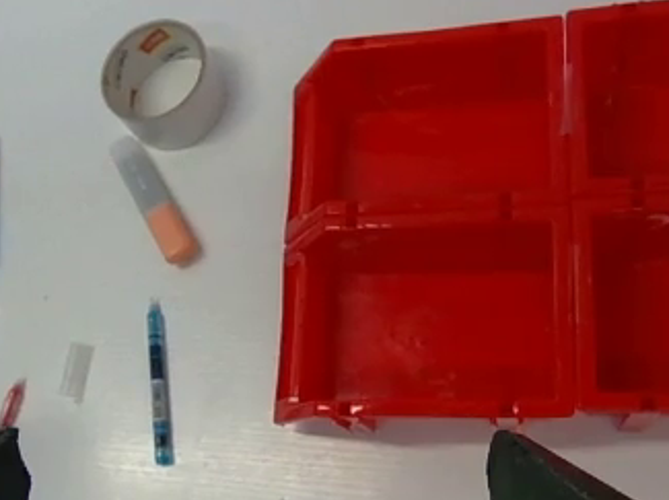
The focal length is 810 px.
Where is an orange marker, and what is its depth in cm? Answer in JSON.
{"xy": [155, 202], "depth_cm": 59.8}
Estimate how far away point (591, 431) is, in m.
0.490
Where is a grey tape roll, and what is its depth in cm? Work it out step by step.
Position in the image: (159, 42)
Endpoints: (120, 39), (209, 128)
Apparent size = √((209 − 120)² + (128 − 39)²) = 126 px
True size ≈ 9.7 cm
Distance = focal length × true size ÷ apparent size = 810 × 9.7 ÷ 126 = 62.4 cm
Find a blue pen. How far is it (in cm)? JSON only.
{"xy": [165, 453], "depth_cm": 56.4}
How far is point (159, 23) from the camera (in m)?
0.601
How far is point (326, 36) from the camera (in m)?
0.605
